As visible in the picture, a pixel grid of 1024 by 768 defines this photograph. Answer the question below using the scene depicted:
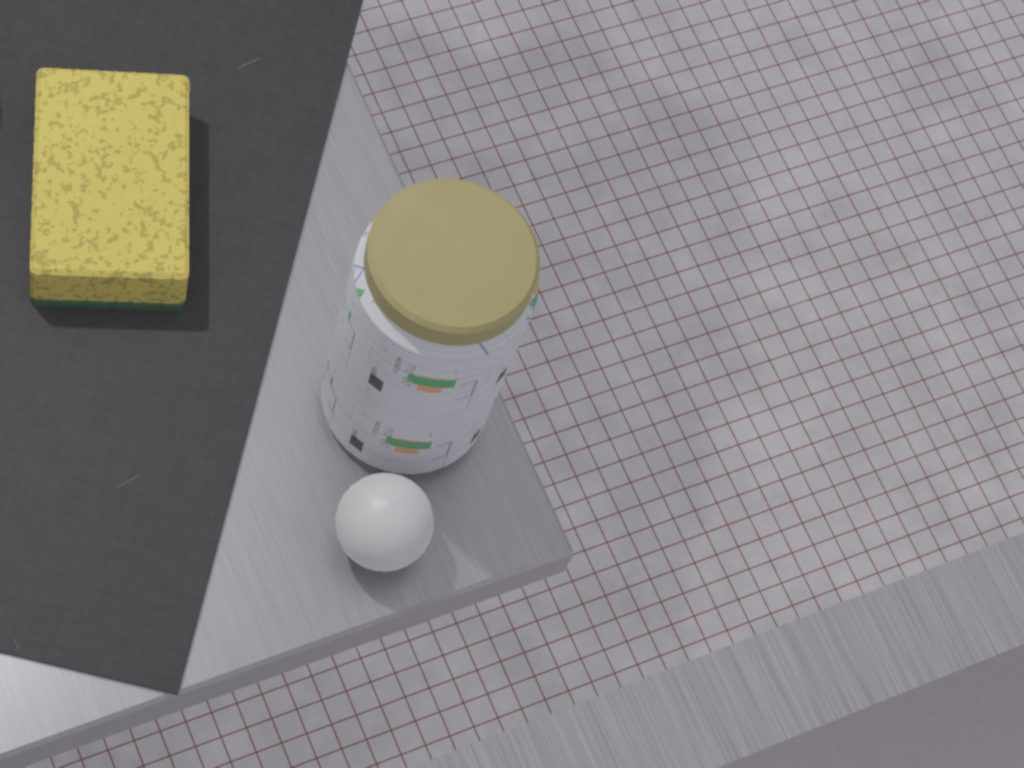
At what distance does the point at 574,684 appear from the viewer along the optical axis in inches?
73.69

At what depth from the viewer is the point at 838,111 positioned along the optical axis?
2.16m

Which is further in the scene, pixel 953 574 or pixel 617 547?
pixel 617 547

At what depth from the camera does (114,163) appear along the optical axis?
3.356 ft

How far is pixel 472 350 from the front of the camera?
913 millimetres

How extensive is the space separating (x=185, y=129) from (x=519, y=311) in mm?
219

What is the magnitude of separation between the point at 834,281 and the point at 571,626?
1.409 ft

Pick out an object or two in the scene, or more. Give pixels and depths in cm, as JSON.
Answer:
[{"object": "jar", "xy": [429, 324], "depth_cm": 89.6}, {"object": "sponge", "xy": [110, 190], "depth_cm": 101.7}]

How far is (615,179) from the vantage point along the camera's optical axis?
2085mm

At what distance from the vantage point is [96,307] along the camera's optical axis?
1027mm

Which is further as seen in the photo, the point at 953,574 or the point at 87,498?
the point at 87,498

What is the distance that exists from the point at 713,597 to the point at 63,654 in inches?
40.78

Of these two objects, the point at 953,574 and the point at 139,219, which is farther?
the point at 139,219

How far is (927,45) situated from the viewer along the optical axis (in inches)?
87.27

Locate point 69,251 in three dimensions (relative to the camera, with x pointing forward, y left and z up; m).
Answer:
(1.000, 0.195, 0.058)

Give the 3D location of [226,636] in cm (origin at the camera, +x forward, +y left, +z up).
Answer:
(97.7, 12.3, -10.9)

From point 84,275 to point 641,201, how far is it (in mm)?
1130

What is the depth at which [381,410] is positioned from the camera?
0.97 metres
